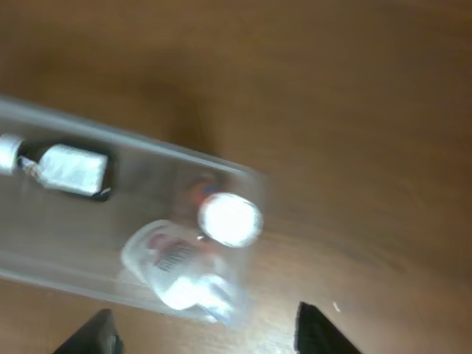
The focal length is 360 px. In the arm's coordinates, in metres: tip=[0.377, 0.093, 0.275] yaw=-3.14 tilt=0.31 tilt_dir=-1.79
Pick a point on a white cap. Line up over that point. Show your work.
White cap: pixel (231, 215)
Going straight down, the gripper lands at: (174, 195)
Error right in the picture: about 0.036 m
Error up in the picture: about 0.004 m
Picture right, in the arm's axes = (cos(yaw), sin(yaw)) = (cos(-3.14), sin(-3.14)) = (-1.000, -0.002)
Picture up, in the arm's axes = (-sin(yaw), cos(yaw)) = (0.002, -1.000)
Move = error right * picture right + error up * picture up = 0.036 * (-1.000, -0.002) + 0.004 * (0.002, -1.000) = (-0.036, -0.004) m
Goal = tip + move = (0.377, 0.093) + (-0.036, -0.004) = (0.341, 0.089) m
Distance to move = sqrt((-0.036)^2 + (-0.004)^2) = 0.036 m
Lined up before the move (within 0.02 m)? 0.036 >= 0.02, so no
